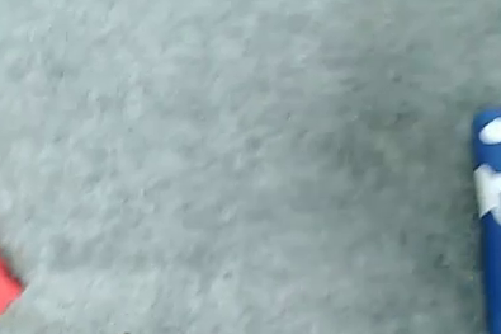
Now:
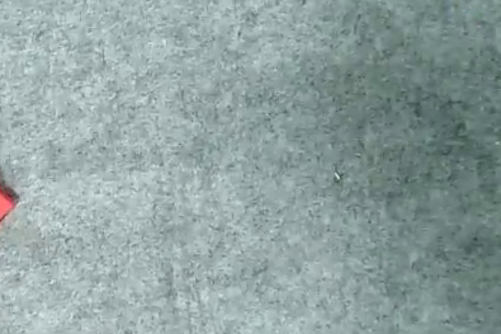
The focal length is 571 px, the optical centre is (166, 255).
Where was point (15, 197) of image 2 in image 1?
[23, 285]
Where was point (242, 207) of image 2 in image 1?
[237, 313]
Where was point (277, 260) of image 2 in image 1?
out of view
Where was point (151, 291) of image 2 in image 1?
out of view
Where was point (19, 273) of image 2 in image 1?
out of view
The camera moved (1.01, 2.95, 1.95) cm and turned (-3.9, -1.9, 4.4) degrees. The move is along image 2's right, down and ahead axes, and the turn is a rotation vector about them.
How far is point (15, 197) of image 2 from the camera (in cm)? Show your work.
In image 1: (23, 285)
Lens distortion: small
Corrected for the turn = (23, 285) rotated by (3.9, 1.9, -4.4) degrees = (44, 256)
Shift in y = 256 - 197 = 59 px
Pixels from centre = 256 - 255 = 1 px
Depth = (focal length * move down - pixels from centre * move ahead) / shift = (571 * 2.95 - 1 * 1.95) / 59 = (1684.45 - 1.95) / 59 = 1682.5 / 59 = 28.5 cm
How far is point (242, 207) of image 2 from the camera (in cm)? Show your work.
In image 1: (237, 313)
Lens distortion: small
Corrected for the turn = (237, 313) rotated by (3.9, 1.9, -4.4) degrees = (259, 268)
Shift in y = 268 - 207 = 61 px
Pixels from centre = 268 - 255 = 13 px
Depth = (focal length * move down - pixels from centre * move ahead) / shift = (571 * 2.95 - 13 * 1.95) / 61 = (1684.45 - 25.35) / 61 = 1659.1 / 61 = 27.2 cm
